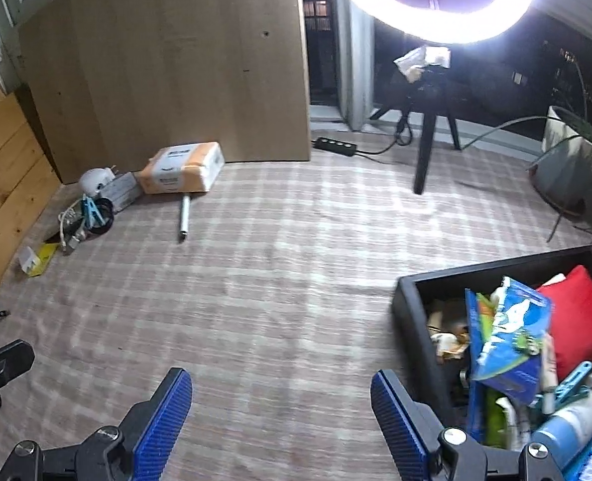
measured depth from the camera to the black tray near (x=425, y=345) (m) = 0.234
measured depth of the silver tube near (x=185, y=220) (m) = 0.398
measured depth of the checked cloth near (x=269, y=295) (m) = 0.323
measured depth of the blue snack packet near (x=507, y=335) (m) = 0.203
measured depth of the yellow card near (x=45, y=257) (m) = 0.381
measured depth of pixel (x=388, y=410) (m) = 0.087
